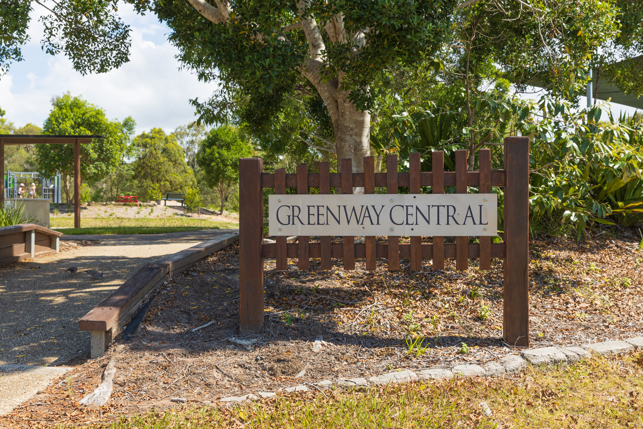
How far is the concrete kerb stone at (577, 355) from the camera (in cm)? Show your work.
Edge pixels: (558, 347), (591, 356)
Physical span ≈ 24.0 cm
Apparent span = √((591 − 558)² + (356 − 347)²) = 34 px
Focal length ≈ 420 px
Distance = focal length × physical span / apparent span = 420 × 24.0 / 34 = 296.5 cm
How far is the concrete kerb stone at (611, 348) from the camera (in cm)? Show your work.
Edge pixels: (585, 349), (631, 344)
Physical span ≈ 33.7 cm
Apparent span = √((631 − 585)² + (349 − 344)²) = 46 px
Distance = focal length × physical span / apparent span = 420 × 33.7 / 46 = 307.7 cm
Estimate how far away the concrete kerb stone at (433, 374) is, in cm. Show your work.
Edge pixels: (418, 374), (453, 374)
Physical span ≈ 21.4 cm
Apparent span = 453 − 418 = 35 px
Distance = focal length × physical span / apparent span = 420 × 21.4 / 35 = 256.8 cm
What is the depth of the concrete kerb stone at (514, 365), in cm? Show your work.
Edge pixels: (500, 362), (527, 362)
Physical span ≈ 18.0 cm
Apparent span = 527 − 500 = 27 px
Distance = focal length × physical span / apparent span = 420 × 18.0 / 27 = 280.0 cm
